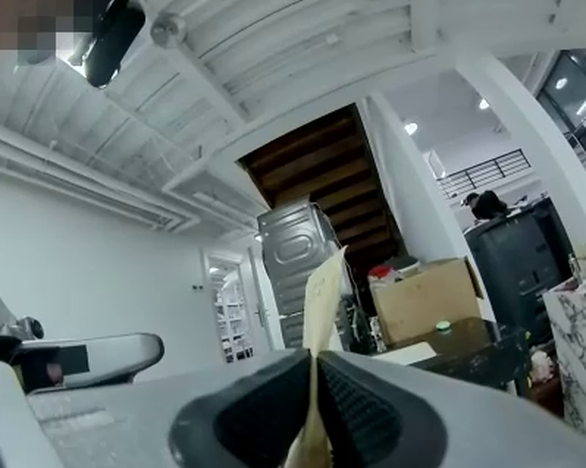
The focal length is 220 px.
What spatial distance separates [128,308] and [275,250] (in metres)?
1.707

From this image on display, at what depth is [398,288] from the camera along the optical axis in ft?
3.531

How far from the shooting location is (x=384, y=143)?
78.37 inches

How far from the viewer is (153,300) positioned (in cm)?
225.2

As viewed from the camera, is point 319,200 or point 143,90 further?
point 319,200

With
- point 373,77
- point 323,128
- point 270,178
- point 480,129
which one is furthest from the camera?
point 480,129

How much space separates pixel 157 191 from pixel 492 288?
10.847ft

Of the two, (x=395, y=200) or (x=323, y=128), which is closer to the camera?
(x=323, y=128)

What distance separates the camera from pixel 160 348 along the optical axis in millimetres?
160

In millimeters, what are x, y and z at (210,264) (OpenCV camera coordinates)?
(-1364, 503, 3560)

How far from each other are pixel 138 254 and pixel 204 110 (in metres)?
1.725

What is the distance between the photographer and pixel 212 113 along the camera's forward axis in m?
1.820

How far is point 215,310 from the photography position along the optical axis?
2976 millimetres

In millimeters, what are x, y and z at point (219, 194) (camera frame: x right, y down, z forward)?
(-938, -506, 2762)

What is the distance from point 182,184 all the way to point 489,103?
3099 millimetres

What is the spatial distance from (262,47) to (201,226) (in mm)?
2637

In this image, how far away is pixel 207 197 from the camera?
2460 mm

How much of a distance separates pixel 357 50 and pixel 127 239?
2.971 m

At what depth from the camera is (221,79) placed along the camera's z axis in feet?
5.089

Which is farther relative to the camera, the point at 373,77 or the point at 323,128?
the point at 323,128

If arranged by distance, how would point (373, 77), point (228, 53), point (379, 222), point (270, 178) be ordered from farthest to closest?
point (379, 222), point (270, 178), point (373, 77), point (228, 53)

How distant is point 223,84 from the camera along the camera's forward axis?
5.232 feet

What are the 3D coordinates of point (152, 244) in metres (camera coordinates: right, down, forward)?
(-1.731, 0.117, 2.503)
